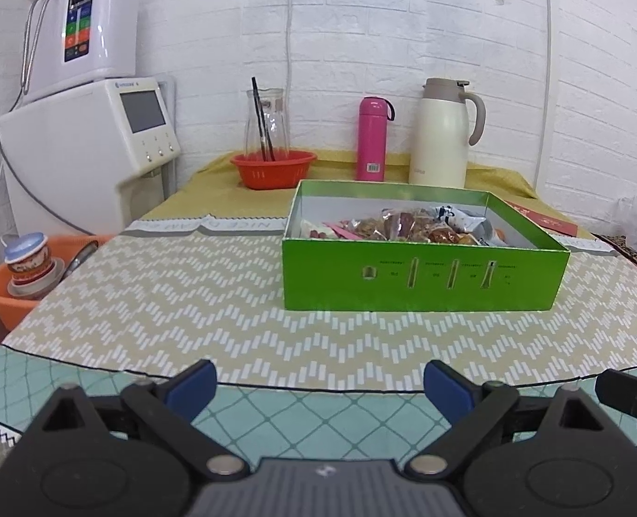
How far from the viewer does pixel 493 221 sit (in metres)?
0.44

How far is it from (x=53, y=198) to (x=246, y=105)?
0.51 metres

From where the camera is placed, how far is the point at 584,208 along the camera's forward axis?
31.68 inches

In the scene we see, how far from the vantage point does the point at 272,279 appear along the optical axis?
0.35 meters

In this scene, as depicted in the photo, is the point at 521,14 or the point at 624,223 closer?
the point at 521,14

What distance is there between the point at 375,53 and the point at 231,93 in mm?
352

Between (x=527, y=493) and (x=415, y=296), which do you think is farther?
(x=415, y=296)

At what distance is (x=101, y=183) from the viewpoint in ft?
2.00

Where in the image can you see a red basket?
(273, 169)

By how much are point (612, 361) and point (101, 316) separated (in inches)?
19.19

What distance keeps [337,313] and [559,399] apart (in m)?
0.23

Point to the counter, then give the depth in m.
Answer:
[177, 305], 0.309 m

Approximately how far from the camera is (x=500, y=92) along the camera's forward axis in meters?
0.71

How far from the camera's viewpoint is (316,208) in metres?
0.47

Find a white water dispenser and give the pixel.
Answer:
(85, 156)

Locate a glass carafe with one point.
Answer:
[270, 122]

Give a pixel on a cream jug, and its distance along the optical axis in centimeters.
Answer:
(446, 134), 65.9 centimeters

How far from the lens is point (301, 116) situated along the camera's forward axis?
0.77 metres

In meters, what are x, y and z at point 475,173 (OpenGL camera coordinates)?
(0.385, 0.216, -0.777)

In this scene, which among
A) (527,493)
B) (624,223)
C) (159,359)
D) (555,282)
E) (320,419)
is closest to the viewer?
(527,493)

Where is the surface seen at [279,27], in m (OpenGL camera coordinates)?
(-0.094, 0.541, -0.676)

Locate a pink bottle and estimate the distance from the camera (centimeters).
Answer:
[373, 138], 71.5 centimeters

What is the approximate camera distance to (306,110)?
765 mm
